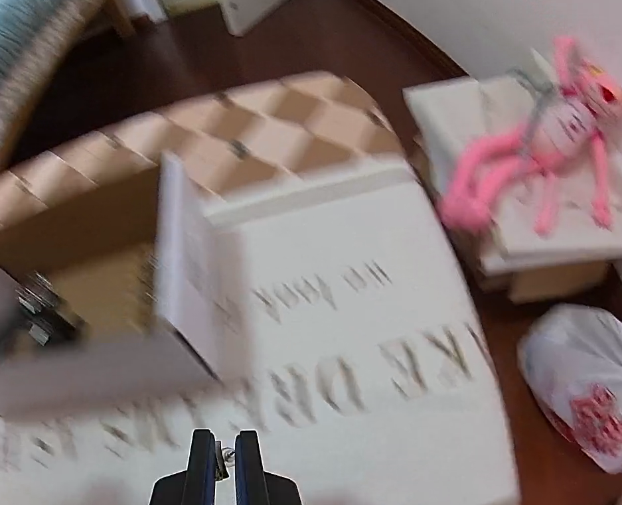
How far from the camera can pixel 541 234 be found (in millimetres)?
551

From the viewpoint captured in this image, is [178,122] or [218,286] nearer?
[218,286]

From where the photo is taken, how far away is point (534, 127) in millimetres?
615

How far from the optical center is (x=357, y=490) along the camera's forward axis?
17.7cm

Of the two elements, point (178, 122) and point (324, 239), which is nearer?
point (324, 239)

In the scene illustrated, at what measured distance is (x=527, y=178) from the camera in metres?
0.636

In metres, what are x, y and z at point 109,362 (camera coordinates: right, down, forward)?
(-0.098, 0.052, 0.177)

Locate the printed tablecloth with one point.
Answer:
(360, 418)

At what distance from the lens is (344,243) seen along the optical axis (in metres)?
0.267

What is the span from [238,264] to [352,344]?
0.092 m

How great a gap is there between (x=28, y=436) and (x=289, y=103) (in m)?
0.354

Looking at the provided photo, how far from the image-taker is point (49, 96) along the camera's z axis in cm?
155.1

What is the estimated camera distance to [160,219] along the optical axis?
0.269 metres

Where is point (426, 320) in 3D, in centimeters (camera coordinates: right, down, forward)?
(6.8, 3.6, 23.0)

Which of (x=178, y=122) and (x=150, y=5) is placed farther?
(x=150, y=5)

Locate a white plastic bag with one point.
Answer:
(596,378)

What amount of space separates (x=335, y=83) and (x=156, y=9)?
78.77 inches

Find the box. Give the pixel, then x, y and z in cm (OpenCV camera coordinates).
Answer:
(68, 378), at (-12.9, 6.5, 18.4)

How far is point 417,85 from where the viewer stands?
1172mm

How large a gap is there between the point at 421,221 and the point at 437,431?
0.137m
